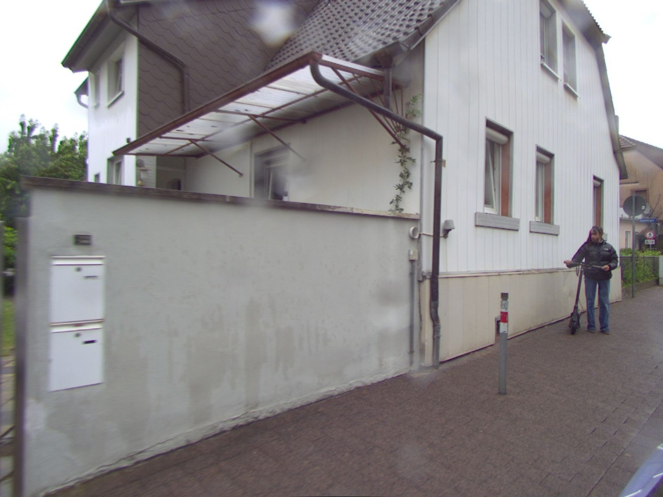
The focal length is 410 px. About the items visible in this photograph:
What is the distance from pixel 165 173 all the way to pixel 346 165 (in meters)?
6.33

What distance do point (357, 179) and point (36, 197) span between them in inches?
772

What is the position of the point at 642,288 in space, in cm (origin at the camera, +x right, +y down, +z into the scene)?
(994, 124, 1292)

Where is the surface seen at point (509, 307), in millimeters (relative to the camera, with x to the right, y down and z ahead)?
(2581, 831, 5926)

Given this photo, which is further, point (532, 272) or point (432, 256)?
point (532, 272)

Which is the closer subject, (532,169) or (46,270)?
(46,270)

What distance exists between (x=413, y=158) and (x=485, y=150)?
2.48 m

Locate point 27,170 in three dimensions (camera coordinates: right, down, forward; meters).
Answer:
(-14.32, -3.53, 19.68)

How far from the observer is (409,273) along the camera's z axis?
4492 millimetres

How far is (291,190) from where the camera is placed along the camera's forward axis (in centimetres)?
629

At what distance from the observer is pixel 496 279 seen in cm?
567

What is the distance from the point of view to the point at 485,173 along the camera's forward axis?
18.2 feet

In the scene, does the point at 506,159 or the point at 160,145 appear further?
the point at 160,145

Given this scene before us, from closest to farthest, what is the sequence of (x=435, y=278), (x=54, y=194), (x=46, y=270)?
(x=46, y=270) < (x=435, y=278) < (x=54, y=194)

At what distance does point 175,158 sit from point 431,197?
6.77 metres

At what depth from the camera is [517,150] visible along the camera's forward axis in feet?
20.6

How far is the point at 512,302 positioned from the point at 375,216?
312 centimetres

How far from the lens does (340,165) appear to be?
554 centimetres

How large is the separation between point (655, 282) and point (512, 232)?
12.5m

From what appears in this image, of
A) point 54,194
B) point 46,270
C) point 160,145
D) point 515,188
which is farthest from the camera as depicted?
point 54,194

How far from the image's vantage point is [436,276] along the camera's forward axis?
15.1ft

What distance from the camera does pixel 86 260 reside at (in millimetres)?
2675

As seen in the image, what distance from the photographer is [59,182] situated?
19235mm
